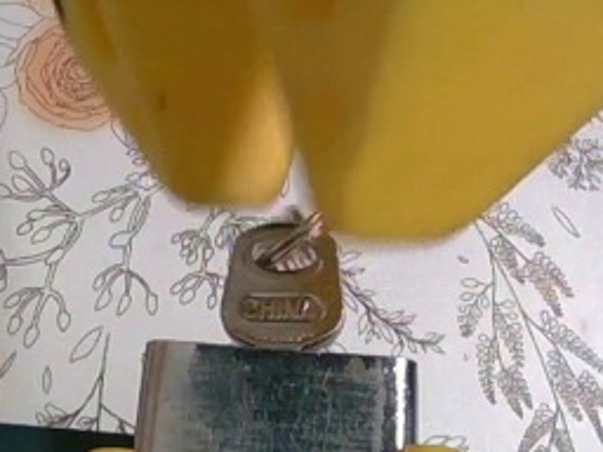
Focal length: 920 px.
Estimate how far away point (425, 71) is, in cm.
6.7
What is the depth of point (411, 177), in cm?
7.7
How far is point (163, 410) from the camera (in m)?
0.092
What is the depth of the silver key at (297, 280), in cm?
10.6
